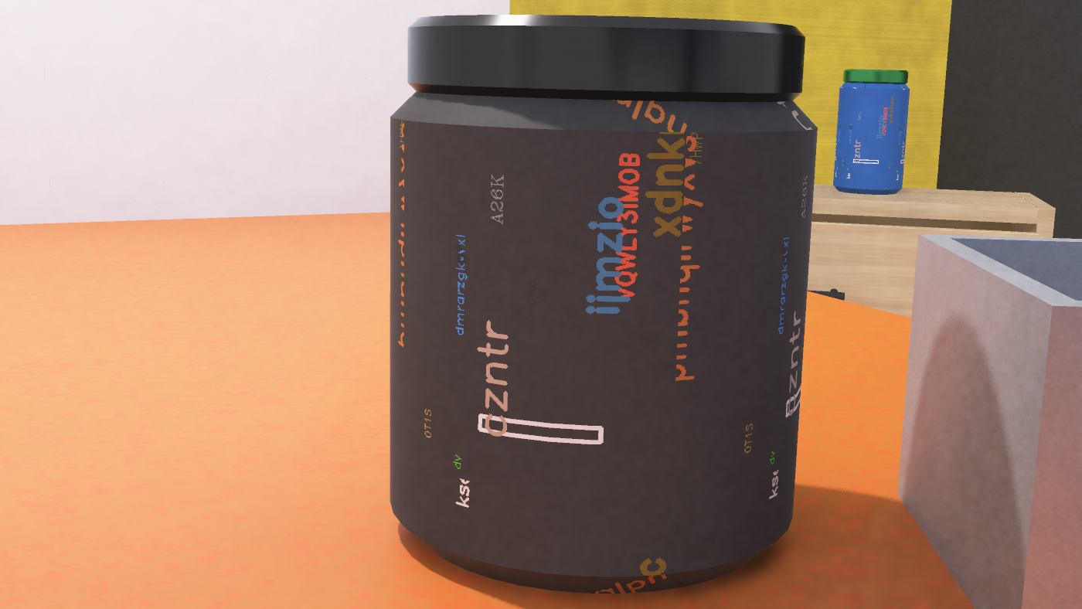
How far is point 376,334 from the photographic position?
469 millimetres

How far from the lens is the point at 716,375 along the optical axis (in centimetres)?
23.3

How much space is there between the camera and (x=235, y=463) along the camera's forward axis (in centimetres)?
31.5

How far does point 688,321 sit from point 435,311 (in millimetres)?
49

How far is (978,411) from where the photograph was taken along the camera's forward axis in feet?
0.790

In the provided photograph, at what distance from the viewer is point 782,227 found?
0.238 m

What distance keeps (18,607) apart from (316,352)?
211 mm

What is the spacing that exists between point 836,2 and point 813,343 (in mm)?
1443

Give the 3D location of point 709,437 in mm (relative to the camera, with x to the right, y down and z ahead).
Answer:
(32, 25, 235)

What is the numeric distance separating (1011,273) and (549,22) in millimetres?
99

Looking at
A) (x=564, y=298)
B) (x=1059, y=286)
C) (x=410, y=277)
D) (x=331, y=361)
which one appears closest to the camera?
(x=564, y=298)

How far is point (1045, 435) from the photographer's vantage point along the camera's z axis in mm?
207

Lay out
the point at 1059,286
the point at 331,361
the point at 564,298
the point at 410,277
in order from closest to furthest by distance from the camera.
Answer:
1. the point at 564,298
2. the point at 410,277
3. the point at 1059,286
4. the point at 331,361

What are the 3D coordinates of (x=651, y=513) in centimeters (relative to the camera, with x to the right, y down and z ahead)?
(2.1, 3.9, 23.4)

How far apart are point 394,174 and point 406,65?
2.006ft

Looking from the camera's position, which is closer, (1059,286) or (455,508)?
(455,508)

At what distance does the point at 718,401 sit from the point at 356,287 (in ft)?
1.154

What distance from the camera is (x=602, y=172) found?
8.69 inches

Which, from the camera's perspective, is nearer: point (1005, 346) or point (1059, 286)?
point (1005, 346)

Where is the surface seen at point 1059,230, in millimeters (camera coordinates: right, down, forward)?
(1012, -144, 2429)

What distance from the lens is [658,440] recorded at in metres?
0.231

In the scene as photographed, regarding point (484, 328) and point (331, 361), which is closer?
point (484, 328)

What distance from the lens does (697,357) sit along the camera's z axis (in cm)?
23.1
